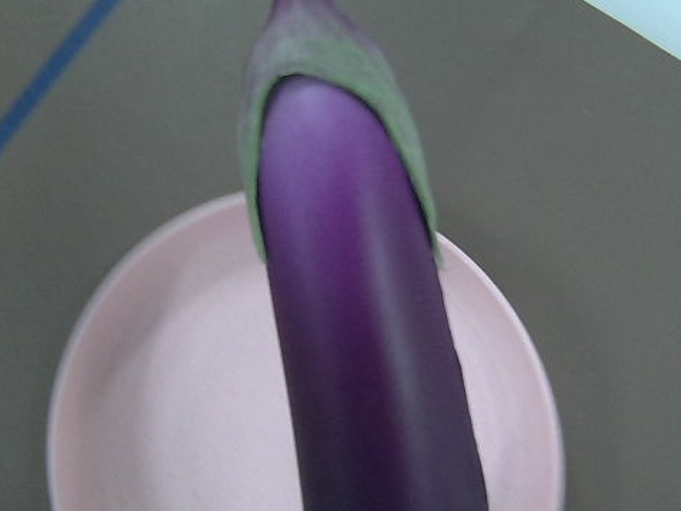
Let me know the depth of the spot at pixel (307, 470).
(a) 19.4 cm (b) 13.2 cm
b

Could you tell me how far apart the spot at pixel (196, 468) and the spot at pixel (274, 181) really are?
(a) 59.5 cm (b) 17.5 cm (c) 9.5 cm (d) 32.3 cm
b

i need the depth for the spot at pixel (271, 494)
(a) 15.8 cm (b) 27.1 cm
b

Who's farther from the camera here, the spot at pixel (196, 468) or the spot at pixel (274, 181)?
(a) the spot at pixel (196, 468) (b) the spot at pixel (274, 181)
a

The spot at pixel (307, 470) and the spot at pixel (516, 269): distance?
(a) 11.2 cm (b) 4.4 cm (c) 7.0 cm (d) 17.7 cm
d

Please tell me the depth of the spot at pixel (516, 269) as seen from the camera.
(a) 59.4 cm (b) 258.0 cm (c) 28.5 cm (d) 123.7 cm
c

